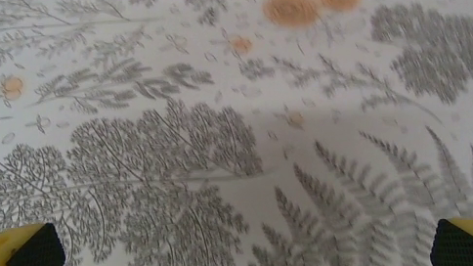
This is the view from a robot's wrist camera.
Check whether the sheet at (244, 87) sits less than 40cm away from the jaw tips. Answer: Yes
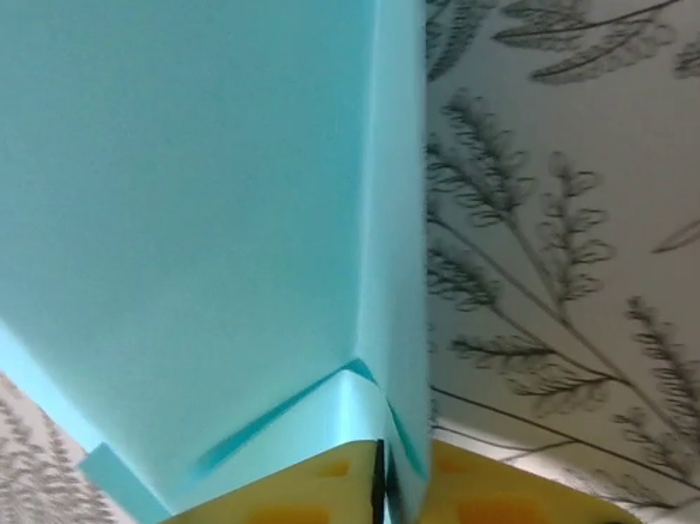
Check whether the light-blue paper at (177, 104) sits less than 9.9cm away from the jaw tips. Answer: Yes
